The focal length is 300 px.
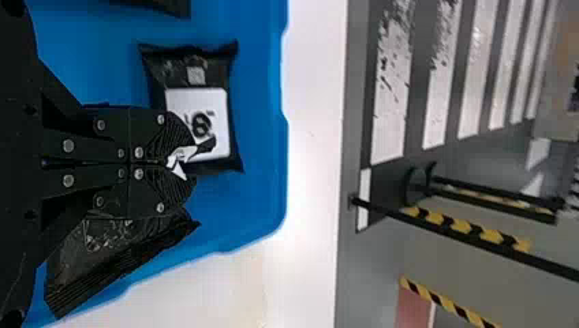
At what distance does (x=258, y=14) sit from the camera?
10.74 inches

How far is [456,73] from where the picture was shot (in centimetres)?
255.1

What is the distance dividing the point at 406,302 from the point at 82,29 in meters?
3.148

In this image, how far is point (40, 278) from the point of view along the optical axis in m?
0.204

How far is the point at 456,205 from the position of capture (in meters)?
2.381

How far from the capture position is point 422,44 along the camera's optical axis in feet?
6.798

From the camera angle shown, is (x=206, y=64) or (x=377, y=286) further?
(x=377, y=286)

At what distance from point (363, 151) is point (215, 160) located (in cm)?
164.1

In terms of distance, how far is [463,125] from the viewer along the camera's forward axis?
288.3 centimetres

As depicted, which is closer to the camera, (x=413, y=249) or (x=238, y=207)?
(x=238, y=207)

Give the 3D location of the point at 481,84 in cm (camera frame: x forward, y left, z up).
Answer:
(300.2, -196.2, 80.9)

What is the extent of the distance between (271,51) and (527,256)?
57.29 inches

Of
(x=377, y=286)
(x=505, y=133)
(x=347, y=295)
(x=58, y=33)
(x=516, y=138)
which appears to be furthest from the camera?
(x=516, y=138)

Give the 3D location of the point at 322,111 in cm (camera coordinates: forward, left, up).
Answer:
(43.0, -4.8, 7.5)

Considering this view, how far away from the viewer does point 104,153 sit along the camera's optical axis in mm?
133

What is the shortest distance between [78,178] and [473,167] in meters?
3.878

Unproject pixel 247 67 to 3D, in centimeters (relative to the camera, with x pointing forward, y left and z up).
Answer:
(29.6, 4.2, 9.6)

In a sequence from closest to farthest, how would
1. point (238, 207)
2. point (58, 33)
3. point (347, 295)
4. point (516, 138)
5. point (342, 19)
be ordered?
point (58, 33)
point (238, 207)
point (342, 19)
point (347, 295)
point (516, 138)

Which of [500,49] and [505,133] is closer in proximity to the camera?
[500,49]

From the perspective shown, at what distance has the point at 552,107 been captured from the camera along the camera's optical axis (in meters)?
5.246

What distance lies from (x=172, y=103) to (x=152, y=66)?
0.114 ft

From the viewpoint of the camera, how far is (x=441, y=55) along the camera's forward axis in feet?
7.515

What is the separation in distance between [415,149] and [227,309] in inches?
87.64
